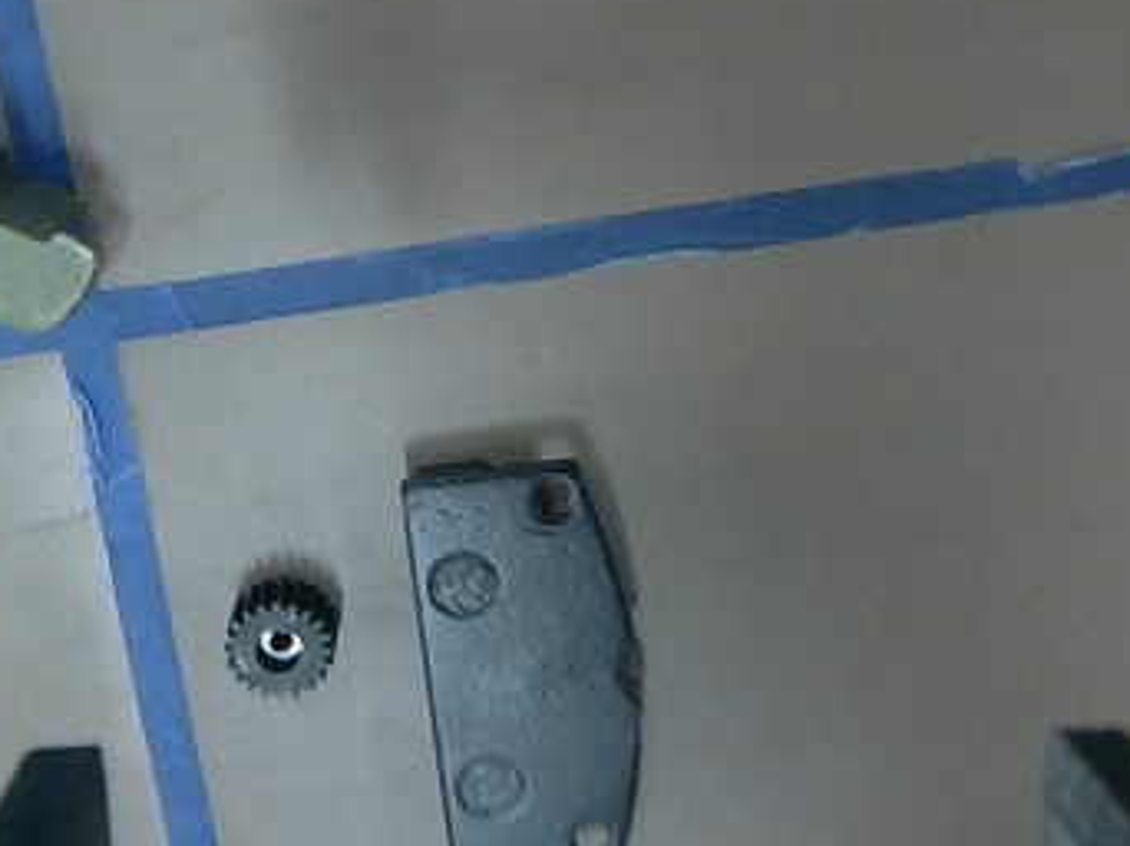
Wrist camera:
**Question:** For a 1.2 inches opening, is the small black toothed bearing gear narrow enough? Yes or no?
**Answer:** Yes

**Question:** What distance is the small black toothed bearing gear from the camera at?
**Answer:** Somewhere near 11.5 inches.

